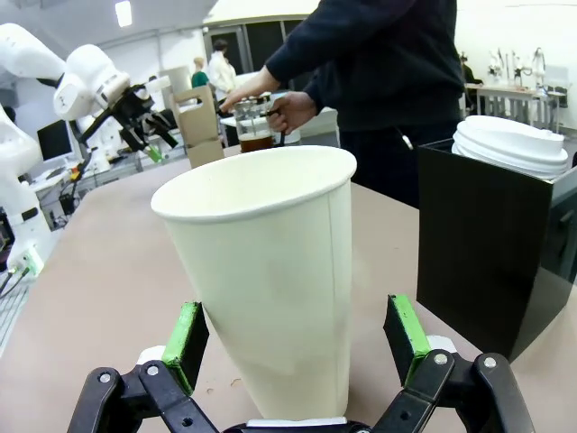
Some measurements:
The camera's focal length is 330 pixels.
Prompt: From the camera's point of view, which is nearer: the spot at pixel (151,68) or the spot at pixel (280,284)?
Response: The spot at pixel (280,284)

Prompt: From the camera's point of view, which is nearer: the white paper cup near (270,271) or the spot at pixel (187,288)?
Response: The white paper cup near (270,271)

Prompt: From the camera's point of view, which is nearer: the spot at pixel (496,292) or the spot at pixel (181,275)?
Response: The spot at pixel (496,292)

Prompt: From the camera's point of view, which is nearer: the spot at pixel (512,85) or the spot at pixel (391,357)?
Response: The spot at pixel (391,357)

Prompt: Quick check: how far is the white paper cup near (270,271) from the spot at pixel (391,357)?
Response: About 17.0 centimetres

